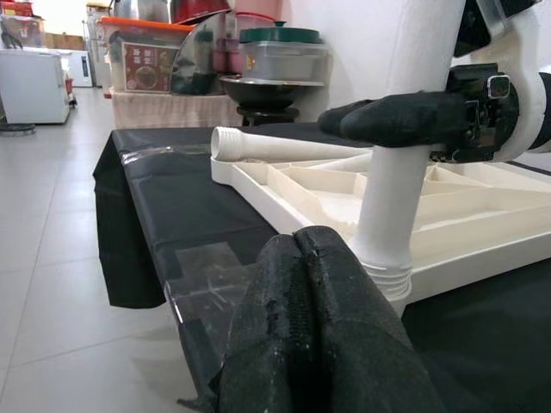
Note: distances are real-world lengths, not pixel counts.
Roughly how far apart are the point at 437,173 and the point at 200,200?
37.2 centimetres

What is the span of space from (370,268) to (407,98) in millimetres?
106

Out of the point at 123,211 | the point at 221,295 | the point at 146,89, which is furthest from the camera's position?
the point at 146,89

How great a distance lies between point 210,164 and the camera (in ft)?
2.012

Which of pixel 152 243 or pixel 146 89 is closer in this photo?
pixel 152 243

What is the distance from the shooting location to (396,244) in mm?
225

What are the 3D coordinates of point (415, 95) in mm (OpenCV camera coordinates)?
(70, -57, 185)

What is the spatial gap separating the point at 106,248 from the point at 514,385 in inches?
36.26

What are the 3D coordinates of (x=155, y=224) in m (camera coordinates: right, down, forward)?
(-0.150, 0.025, 0.412)

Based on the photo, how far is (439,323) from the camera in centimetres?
28.7

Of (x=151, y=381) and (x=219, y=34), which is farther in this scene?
(x=219, y=34)

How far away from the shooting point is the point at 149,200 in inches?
18.49

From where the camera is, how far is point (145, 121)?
1.445 metres

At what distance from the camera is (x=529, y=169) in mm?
705

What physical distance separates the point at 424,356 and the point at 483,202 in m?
0.276

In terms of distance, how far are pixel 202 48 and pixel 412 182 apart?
4.997ft

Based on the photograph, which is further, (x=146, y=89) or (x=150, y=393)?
(x=146, y=89)

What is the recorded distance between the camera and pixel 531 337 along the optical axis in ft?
0.917

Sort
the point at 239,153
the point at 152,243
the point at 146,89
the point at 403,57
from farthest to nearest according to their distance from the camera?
the point at 146,89 > the point at 239,153 > the point at 152,243 > the point at 403,57

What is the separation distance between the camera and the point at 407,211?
21.8 cm

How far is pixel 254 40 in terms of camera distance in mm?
1268

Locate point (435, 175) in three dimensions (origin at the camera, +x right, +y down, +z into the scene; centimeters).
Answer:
(24.2, -4.5, 55.9)

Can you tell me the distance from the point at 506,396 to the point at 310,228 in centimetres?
22.7
